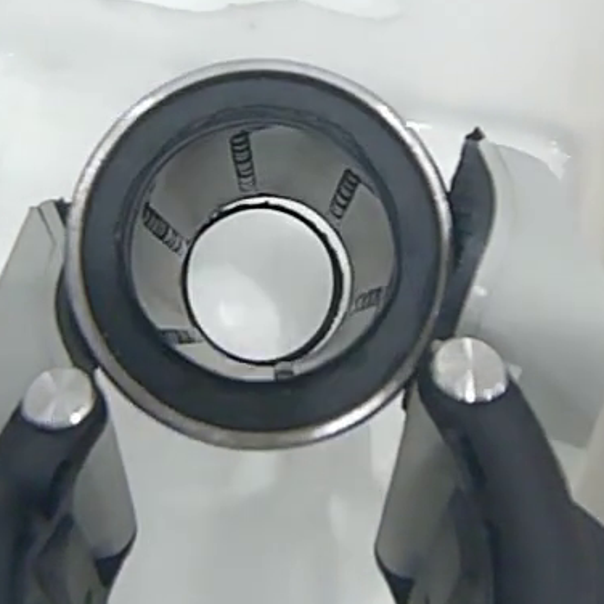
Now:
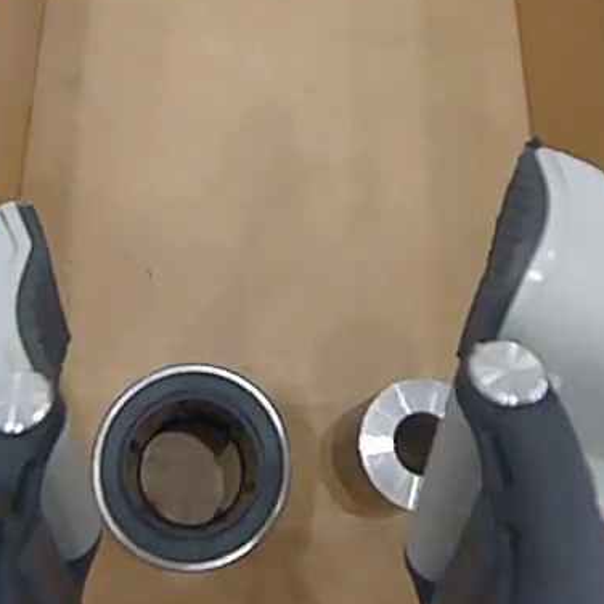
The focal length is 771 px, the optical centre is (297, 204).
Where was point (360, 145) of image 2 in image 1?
out of view
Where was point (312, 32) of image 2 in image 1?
out of view
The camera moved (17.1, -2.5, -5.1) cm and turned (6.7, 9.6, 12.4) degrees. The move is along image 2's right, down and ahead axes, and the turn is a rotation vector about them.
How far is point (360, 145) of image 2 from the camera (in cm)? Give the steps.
Same point in image 1: out of view, so can't triangulate
Depth by eye: about 30.9 cm
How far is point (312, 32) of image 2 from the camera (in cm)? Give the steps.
Same point in image 1: out of view, so can't triangulate
Depth by eye: about 32.2 cm
